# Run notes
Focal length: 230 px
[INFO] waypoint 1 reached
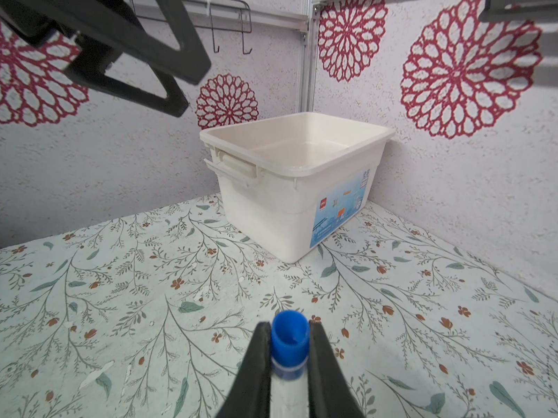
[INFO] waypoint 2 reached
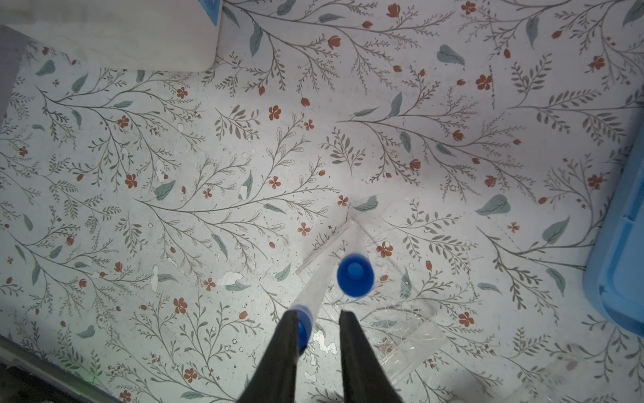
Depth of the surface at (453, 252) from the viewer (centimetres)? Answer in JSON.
{"answer_cm": 24}
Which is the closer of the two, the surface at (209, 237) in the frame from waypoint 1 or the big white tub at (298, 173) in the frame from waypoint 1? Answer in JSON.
{"answer": "big white tub at (298, 173) in the frame from waypoint 1"}
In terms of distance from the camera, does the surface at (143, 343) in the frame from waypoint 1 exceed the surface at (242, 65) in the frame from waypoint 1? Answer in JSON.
{"answer": false}
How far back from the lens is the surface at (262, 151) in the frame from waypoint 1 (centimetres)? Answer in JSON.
{"answer_cm": 51}
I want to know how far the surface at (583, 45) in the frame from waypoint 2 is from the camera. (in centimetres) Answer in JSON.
{"answer_cm": 23}
